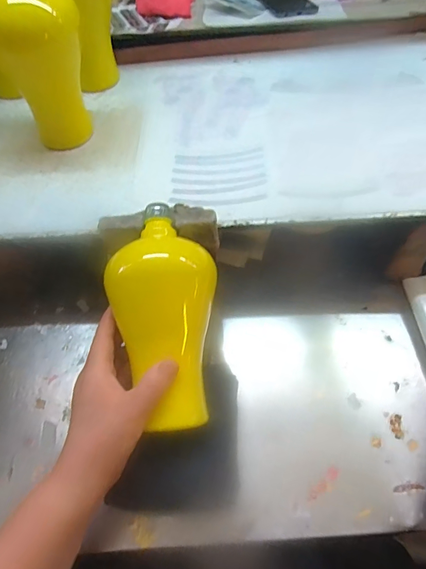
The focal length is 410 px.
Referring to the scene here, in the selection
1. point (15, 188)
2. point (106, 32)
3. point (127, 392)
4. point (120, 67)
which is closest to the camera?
point (127, 392)

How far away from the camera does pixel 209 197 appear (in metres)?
0.465

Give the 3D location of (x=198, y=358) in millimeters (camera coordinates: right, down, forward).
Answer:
(-13, 69, 381)

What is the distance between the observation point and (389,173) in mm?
463

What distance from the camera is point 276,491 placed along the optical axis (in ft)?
1.359

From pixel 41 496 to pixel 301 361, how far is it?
26.77 inches

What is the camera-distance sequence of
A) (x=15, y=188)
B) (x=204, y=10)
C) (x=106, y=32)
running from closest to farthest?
1. (x=15, y=188)
2. (x=106, y=32)
3. (x=204, y=10)

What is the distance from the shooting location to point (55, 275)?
0.529 m

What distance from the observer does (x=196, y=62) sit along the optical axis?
0.633 metres

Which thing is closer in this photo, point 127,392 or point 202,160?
point 127,392

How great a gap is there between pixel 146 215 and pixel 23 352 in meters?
0.248

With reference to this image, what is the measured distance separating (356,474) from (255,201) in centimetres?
30.4

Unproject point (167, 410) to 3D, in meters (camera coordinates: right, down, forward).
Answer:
(-0.039, 0.108, 0.348)

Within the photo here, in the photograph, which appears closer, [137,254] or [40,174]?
[137,254]

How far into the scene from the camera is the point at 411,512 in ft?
1.311

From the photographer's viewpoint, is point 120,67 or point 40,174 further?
point 120,67

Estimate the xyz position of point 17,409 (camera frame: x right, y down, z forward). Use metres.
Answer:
(-0.223, 0.142, 0.461)

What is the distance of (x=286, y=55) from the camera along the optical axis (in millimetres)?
627

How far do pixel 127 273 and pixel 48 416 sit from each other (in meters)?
0.209

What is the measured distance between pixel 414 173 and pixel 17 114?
534 millimetres

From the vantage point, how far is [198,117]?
542mm

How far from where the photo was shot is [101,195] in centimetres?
46.9

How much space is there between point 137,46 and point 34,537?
66.5 cm
